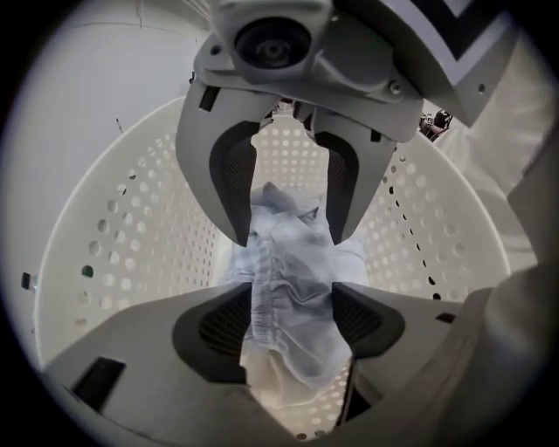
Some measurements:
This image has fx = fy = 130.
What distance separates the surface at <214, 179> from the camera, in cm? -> 8.2 cm
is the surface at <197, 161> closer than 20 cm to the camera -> Yes
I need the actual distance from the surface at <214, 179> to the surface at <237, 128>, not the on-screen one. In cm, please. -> 3.7 cm
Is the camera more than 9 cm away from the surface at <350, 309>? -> No
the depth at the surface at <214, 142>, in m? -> 0.064 m
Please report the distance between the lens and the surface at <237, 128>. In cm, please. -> 6.2 cm
